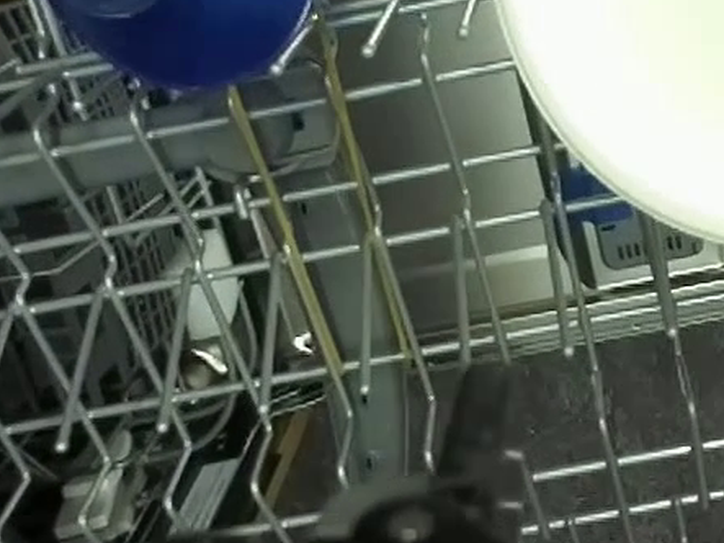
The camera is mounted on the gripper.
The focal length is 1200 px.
Give me the depth of the point at (208, 71). [mm] Digits only.
Answer: 364
Roughly how far is the point at (440, 228) from the point at (463, 352) in the actual scene? [mm] Digits only.
Answer: 51
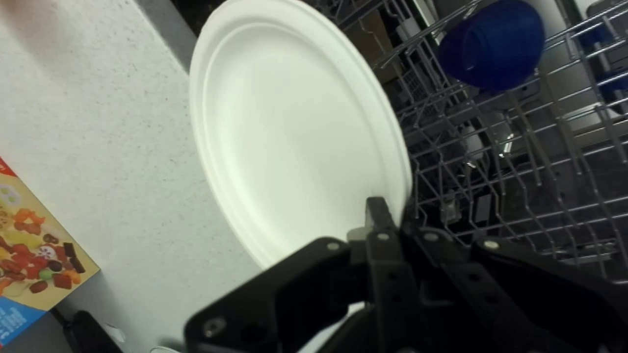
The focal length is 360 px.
Give me the depth of the plate at (295, 133). [mm] Digits only.
Answer: 197
Roughly how far is the plate at (295, 133) from the point at (331, 201) in the actual scene? [mm] Digits only.
Answer: 43
